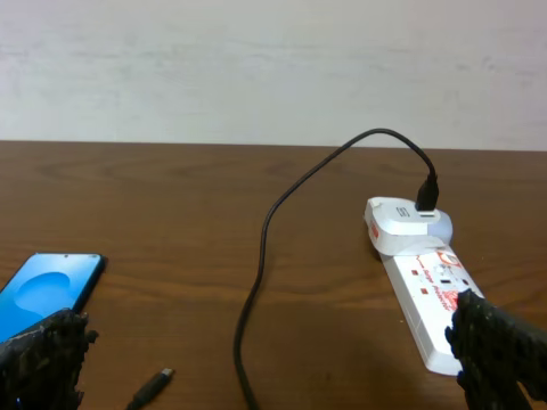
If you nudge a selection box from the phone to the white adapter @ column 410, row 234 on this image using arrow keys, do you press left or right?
right
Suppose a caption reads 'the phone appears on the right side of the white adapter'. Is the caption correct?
no
